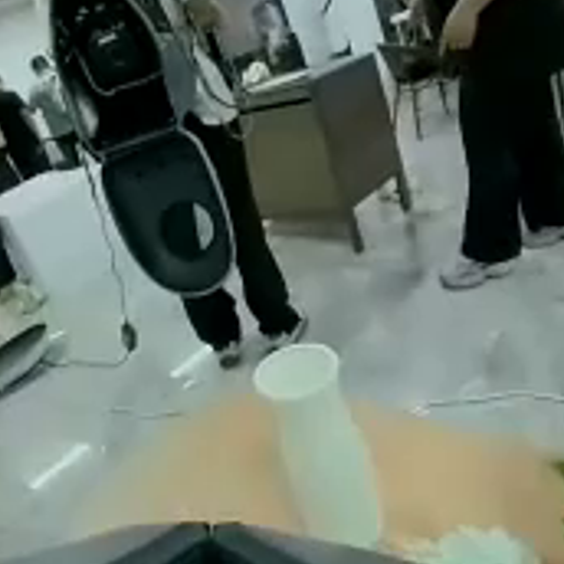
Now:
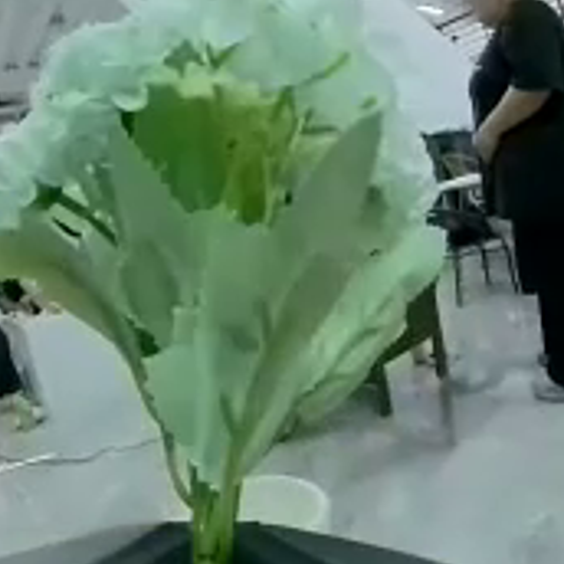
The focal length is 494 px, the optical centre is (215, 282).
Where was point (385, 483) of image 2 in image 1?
[362, 312]
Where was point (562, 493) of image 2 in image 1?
[515, 313]
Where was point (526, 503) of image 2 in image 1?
[485, 323]
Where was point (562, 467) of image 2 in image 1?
[515, 290]
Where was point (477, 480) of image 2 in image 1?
[443, 306]
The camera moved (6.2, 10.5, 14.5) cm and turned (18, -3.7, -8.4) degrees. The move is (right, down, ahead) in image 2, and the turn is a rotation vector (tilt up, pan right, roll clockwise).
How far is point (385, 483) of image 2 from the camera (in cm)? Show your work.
Match in image 1: (362, 312)
Lens distortion: too large to triangulate
Depth by eye ~ 139.6 cm
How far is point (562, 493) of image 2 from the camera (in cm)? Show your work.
Match in image 1: (515, 313)
Lens distortion: too large to triangulate
Depth by eye ~ 108.6 cm
